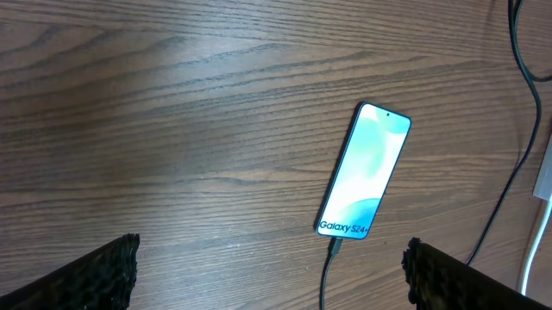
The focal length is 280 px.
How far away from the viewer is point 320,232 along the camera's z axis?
32.2 cm

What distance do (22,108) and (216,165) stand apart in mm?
150

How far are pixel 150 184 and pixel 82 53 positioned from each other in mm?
115

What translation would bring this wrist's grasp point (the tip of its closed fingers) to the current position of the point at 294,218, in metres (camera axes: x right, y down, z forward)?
(0.021, 0.036, 0.218)

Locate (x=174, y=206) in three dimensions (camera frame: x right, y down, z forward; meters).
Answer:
(-0.096, 0.047, 0.263)

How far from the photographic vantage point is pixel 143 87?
0.744ft

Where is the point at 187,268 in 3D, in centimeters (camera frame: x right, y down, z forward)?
(-9.1, 11.5, 28.6)

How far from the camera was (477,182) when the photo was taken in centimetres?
40.7

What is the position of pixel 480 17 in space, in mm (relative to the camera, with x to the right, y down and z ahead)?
(239, -162, 325)

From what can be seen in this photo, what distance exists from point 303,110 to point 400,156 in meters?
0.147

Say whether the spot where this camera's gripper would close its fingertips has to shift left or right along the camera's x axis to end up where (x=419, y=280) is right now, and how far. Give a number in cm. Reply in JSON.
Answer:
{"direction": "right", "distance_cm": 4.8}

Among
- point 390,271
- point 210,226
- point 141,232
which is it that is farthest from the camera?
point 390,271

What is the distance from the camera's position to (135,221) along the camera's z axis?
10.04 inches

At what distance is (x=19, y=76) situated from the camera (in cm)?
19.8

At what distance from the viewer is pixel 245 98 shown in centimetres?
25.7

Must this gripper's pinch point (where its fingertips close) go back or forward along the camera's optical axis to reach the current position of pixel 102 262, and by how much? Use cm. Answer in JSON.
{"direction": "back", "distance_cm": 2.1}

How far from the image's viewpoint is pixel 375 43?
0.942 feet

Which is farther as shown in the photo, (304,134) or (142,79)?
(304,134)

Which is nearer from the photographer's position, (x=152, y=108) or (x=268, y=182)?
(x=152, y=108)

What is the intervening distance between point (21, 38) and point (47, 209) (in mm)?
131

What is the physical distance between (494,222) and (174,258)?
485 millimetres

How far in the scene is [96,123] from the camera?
22.2cm

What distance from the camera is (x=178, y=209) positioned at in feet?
0.872

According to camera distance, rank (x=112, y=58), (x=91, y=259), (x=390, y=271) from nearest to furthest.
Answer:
(x=91, y=259) → (x=112, y=58) → (x=390, y=271)

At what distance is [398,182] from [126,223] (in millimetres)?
308

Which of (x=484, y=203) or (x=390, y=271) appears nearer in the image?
(x=390, y=271)

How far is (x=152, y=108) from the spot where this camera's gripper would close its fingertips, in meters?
0.187
